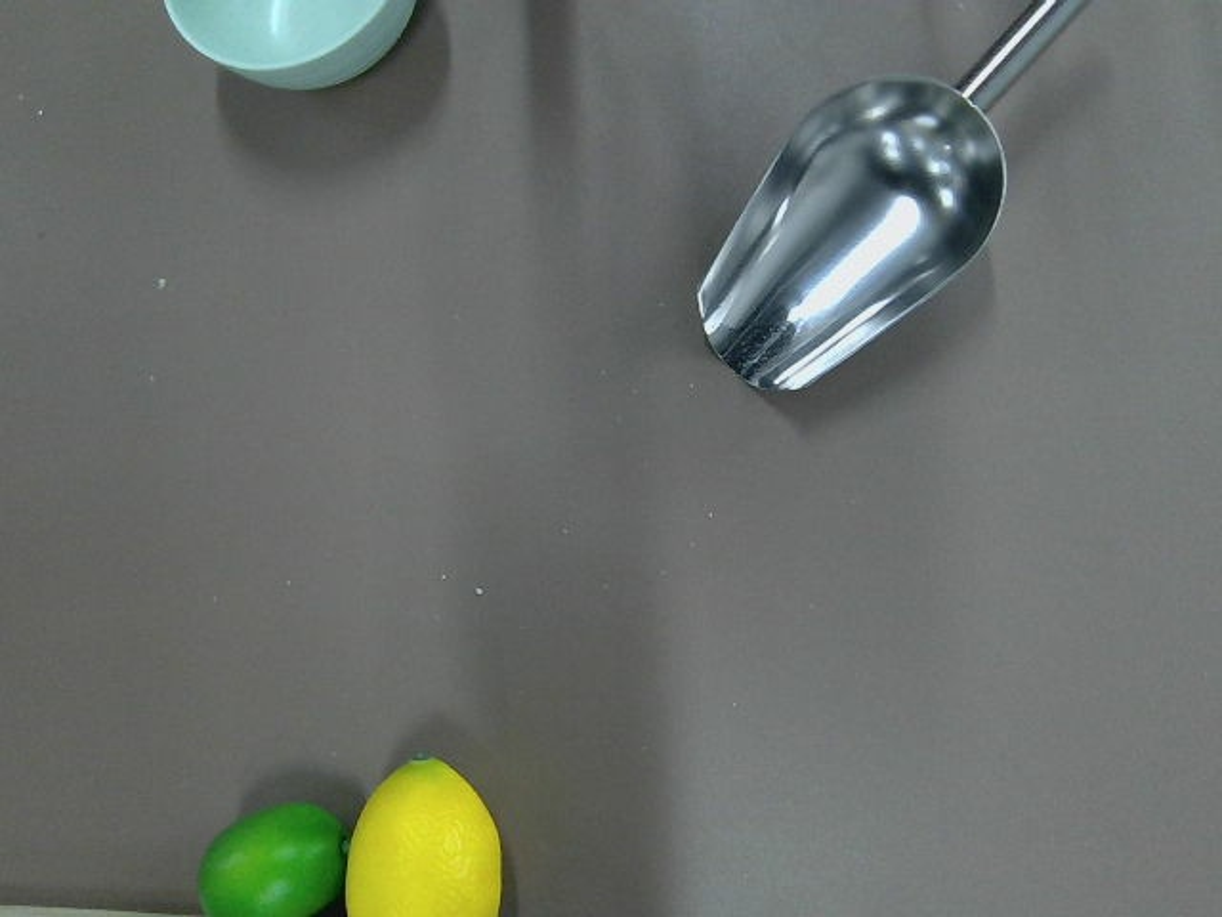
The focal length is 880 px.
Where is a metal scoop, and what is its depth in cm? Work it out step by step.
Location: (881, 195)
Opposite edges: (838, 96), (969, 260)
Apparent size = sqrt((969 - 838)^2 + (260 - 96)^2) = 210 px
Physical size: about 9.5 cm
Depth = focal length * physical size / apparent size = 880 * 9.5 / 210 = 39.8 cm
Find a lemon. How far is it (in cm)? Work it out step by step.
Location: (426, 841)
Opposite edges: (352, 837), (497, 837)
Apparent size = 497 - 352 = 145 px
Physical size: about 6.2 cm
Depth = focal length * physical size / apparent size = 880 * 6.2 / 145 = 37.6 cm
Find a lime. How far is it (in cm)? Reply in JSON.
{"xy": [273, 864], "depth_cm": 38.4}
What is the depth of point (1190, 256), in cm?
40.2
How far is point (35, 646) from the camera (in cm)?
46.9
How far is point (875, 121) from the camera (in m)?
0.399
